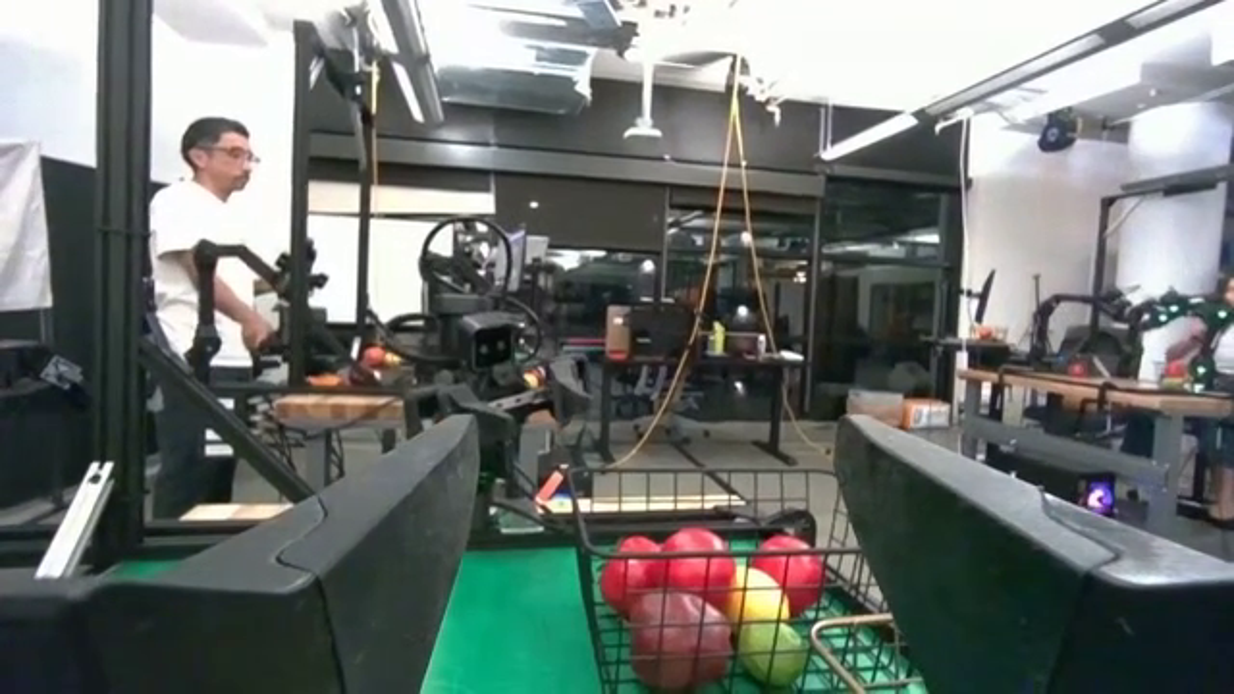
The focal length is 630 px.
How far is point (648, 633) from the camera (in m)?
0.46
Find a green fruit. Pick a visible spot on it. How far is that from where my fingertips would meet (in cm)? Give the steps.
Where the fingertips would meet: at (676, 450), depth ≈ 10.9 cm
Green fruit: at (774, 648), depth ≈ 46.7 cm
Forward = object depth - fingertip depth = 46.7 - 10.9 = 35.8 cm
Right of the fingertips ≈ 10.9 cm
Down from the fingertips ≈ 21.1 cm
Total distance = √(forward² + right² + down²) = √(35.8² + 10.9² + 21.1²) = 43.0 cm
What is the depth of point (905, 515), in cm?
9.2
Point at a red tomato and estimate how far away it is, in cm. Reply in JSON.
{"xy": [700, 575], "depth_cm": 50.3}
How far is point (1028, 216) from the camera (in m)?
4.57
